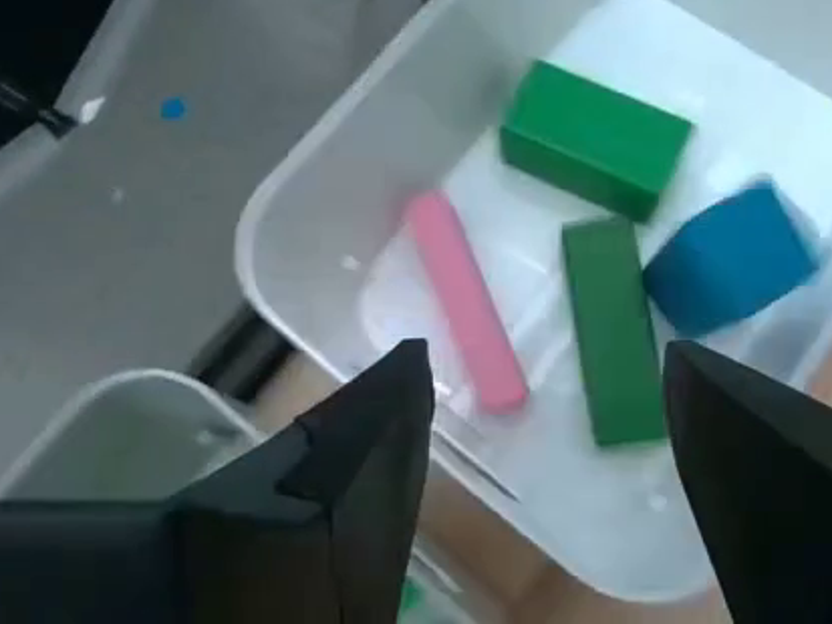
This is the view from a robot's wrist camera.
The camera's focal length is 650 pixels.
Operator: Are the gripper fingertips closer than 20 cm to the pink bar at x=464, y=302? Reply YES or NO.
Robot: YES
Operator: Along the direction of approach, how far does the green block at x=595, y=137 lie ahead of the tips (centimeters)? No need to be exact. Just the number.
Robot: 12
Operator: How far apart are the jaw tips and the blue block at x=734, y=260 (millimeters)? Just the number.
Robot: 88
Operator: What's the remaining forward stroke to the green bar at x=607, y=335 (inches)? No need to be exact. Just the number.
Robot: 4
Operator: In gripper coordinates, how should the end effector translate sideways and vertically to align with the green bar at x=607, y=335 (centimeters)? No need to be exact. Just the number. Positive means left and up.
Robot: -3, -4
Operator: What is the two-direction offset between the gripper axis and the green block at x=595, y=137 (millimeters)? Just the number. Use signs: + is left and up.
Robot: -25, 23
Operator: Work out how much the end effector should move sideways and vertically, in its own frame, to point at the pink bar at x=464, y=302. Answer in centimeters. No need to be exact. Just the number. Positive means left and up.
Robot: 2, -3
